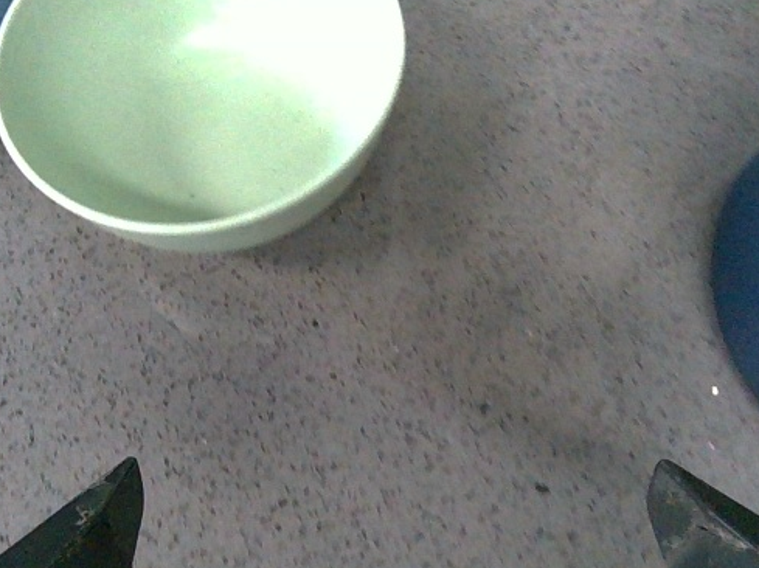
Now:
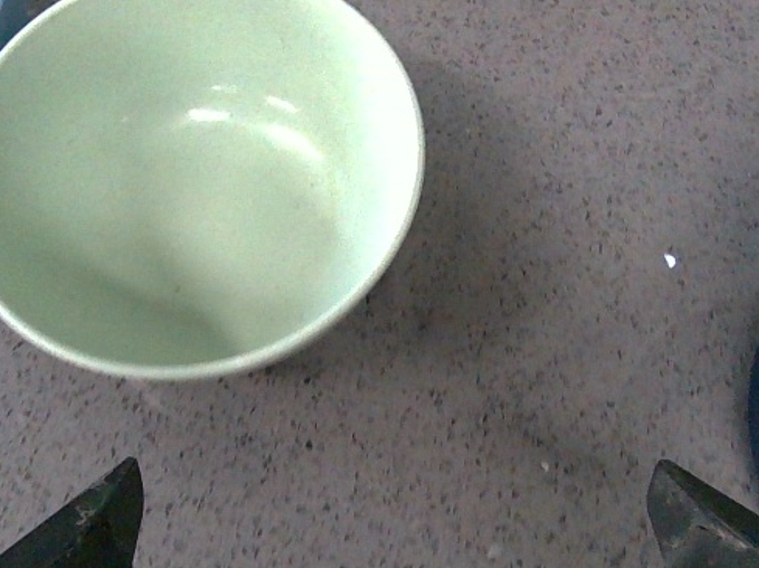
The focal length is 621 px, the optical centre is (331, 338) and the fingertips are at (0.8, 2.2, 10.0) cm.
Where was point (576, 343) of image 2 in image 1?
[553, 226]
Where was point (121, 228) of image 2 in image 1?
[141, 145]
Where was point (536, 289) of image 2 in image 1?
[515, 182]
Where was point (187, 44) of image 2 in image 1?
out of view
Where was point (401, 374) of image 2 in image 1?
[395, 259]
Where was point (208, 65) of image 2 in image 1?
out of view
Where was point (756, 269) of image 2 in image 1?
[715, 156]
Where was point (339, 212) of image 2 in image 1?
[332, 121]
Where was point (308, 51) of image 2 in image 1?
out of view
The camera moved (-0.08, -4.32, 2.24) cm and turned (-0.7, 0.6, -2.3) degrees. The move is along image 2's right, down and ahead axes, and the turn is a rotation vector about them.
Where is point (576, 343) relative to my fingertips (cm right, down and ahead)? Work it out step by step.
Same point in image 1: (553, 226)
Lens distortion: small
Without the rotation = (553, 226) rotated by (0.7, -0.6, 2.3) degrees = (551, 227)
Shift in y = 227 - 343 = -116 px
Pixels from centre = 227 - 338 = -111 px
Depth = (focal length · move down - pixels from centre · move ahead) / shift = (621 · (-4.32) - (-111) · 2.24) / (-116) = (-2682.72 - (-248.64)) / (-116) = -2434.08 / (-116) = 21.0 cm
Right of the camera = (x - centre x) · depth / focal length = (576 - 331) · 21.0 / 621 = 8.3 cm
Down from the camera = (y - centre y) · depth / focal length = (343 - 338) · 21.0 / 621 = 0.2 cm
From the fingertips = (right, down, depth) - fingertips = (8.3, 0.2, 21.0) - (0.8, 2.2, 10.0) = (7.5, -2.0, 11.0) cm
Between the fingers? no
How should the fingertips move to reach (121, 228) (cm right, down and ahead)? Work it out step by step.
Same point in image 1: (141, 145)
Lens distortion: small
Without the rotation = (141, 145) rotated by (0.7, -0.6, 2.3) degrees = (141, 128)
Shift in y = 128 - 228 = -100 px
Pixels from centre = 128 - 338 = -210 px
Depth = (focal length · move down - pixels from centre · move ahead) / shift = (621 · (-4.32) - (-210) · 2.24) / (-100) = (-2682.72 - (-470.4)) / (-100) = -2212.32 / (-100) = 22.1 cm
Right of the camera = (x - centre x) · depth / focal length = (121 - 331) · 22.1 / 621 = -7.5 cm
Down from the camera = (y - centre y) · depth / focal length = (228 - 338) · 22.1 / 621 = -3.9 cm
From the fingertips = (right, down, depth) - fingertips = (-7.5, -3.9, 22.1) - (0.8, 2.2, 10.0) = (-8.3, -6.1, 12.1) cm
Between the fingers? no
